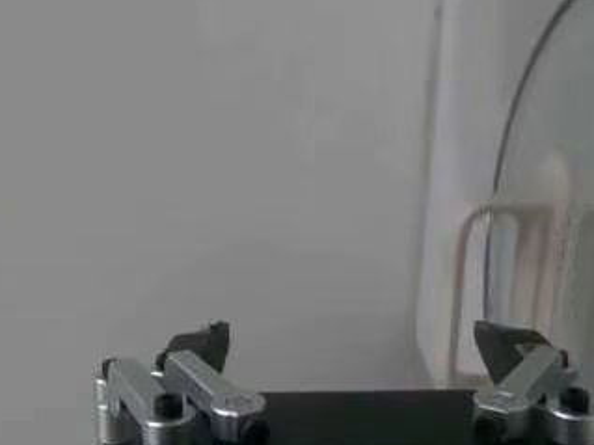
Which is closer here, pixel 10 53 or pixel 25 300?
pixel 10 53

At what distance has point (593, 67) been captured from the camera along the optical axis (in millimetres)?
272

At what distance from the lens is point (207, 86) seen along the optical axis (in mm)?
600

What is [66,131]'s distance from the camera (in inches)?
23.75

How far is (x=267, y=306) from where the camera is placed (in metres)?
0.662

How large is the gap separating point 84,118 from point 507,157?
41.1 cm

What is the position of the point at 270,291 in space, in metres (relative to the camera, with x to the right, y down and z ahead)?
(-0.027, 0.072, 0.658)

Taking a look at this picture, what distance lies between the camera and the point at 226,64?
1.953 ft

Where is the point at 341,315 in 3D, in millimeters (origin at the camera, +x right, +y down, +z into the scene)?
(49, 100, 667)

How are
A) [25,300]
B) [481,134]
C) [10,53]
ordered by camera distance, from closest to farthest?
[481,134]
[10,53]
[25,300]

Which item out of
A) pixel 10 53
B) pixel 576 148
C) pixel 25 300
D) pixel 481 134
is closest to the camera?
pixel 576 148

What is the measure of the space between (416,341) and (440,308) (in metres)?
0.133

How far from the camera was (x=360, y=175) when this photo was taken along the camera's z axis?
62.9 centimetres

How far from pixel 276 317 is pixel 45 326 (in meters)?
0.242

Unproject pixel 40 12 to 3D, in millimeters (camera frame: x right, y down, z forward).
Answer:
(-239, -196, 570)

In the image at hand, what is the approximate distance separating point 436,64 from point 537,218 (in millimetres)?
380

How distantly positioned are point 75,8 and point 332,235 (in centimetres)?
33.3

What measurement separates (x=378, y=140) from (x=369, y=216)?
80 millimetres

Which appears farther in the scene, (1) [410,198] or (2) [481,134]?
(1) [410,198]

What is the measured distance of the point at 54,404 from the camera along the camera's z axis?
682mm

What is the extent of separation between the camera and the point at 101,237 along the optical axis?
2.085 ft

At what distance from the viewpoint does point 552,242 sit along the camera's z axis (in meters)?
0.259

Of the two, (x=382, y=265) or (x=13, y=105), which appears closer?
(x=13, y=105)
